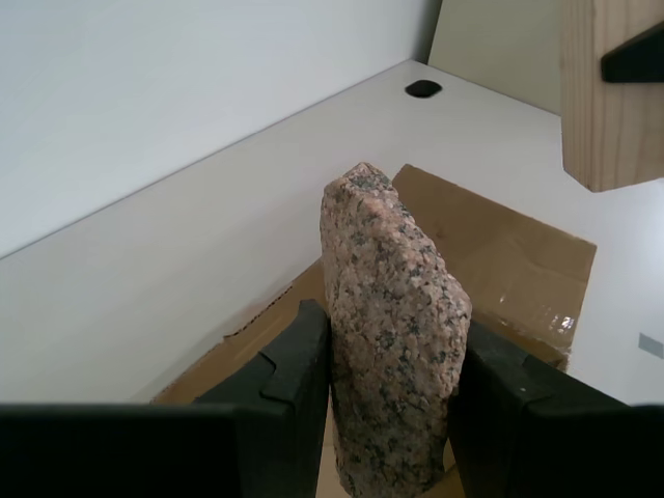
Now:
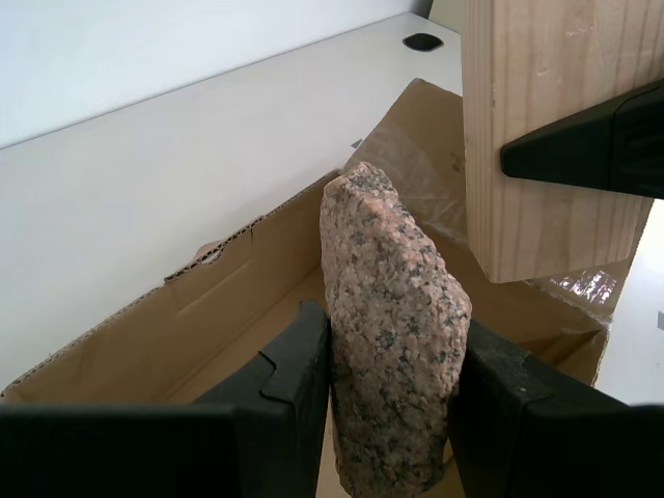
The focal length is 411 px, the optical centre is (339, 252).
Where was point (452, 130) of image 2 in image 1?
[436, 205]
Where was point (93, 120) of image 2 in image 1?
[145, 193]
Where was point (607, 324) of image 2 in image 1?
[567, 354]
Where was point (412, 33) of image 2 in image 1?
[413, 81]
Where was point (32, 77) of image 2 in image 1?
[100, 167]
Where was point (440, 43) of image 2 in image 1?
[439, 88]
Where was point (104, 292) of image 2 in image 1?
[167, 342]
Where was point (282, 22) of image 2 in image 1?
[296, 89]
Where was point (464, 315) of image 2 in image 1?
on the gripper
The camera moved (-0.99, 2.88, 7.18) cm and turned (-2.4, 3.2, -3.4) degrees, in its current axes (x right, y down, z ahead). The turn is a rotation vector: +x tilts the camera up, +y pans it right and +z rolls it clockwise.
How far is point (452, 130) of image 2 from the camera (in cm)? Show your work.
In image 1: (436, 205)
Lens distortion: small
Corrected for the turn = (436, 205) rotated by (2.4, -3.2, 3.4) degrees = (416, 193)
Shift in y = 193 - 130 = 63 px
Pixels from centre = 193 - 252 = -59 px
Depth = (focal length × move down - pixels from centre × move ahead) / shift = (411 × 2.88 - (-59) × 7.18) / 63 = (1183.68 - (-423.62)) / 63 = 1607.3 / 63 = 25.5 cm
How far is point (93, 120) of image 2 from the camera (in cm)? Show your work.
In image 1: (145, 193)
Lens distortion: small
Corrected for the turn = (145, 193) rotated by (2.4, -3.2, 3.4) degrees = (119, 161)
Shift in y = 161 - 120 = 41 px
Pixels from centre = 161 - 252 = -91 px
Depth = (focal length × move down - pixels from centre × move ahead) / shift = (411 × 2.88 - (-91) × 7.18) / 41 = (1183.68 - (-653.38)) / 41 = 1837.06 / 41 = 44.8 cm
